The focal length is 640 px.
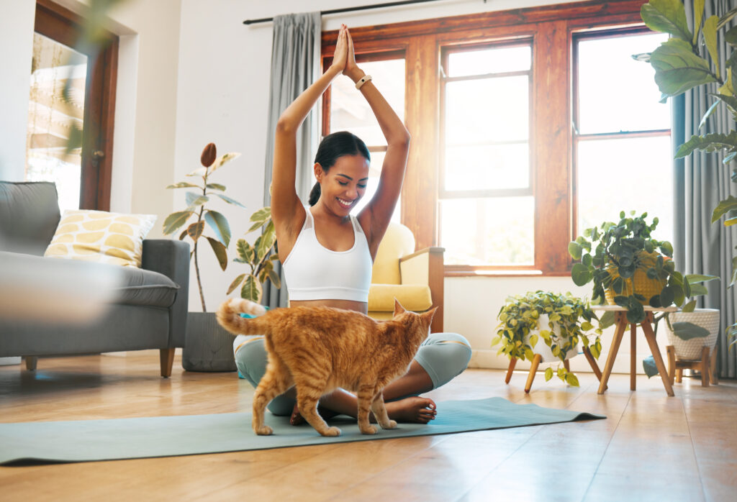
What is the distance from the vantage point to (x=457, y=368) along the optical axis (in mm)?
1951

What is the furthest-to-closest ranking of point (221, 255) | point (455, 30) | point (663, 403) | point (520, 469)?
point (455, 30), point (221, 255), point (663, 403), point (520, 469)

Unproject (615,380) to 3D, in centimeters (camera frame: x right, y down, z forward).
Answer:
(139, 72, 356)

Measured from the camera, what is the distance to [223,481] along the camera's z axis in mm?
1145

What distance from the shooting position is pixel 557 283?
14.0 ft

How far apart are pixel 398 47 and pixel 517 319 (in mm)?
2660

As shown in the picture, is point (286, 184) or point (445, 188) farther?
point (445, 188)

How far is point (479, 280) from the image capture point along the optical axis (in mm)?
4441

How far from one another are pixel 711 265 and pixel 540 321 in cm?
155

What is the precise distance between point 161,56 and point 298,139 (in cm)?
145

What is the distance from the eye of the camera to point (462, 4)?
184 inches

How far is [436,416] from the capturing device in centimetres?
198

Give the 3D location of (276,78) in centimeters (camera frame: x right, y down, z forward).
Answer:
(-71, -132, 488)

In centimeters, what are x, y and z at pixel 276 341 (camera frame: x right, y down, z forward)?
(-21, 21, 145)

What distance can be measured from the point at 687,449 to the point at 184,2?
521cm

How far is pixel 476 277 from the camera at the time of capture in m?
4.45

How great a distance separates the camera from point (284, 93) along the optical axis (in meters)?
4.85

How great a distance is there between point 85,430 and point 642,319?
2230 mm

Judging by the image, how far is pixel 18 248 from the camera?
3105mm

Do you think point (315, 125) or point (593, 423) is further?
point (315, 125)

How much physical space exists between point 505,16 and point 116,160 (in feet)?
10.2

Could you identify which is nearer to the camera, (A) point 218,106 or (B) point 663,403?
(B) point 663,403

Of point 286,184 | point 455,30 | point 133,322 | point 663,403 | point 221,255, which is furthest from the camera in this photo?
point 455,30
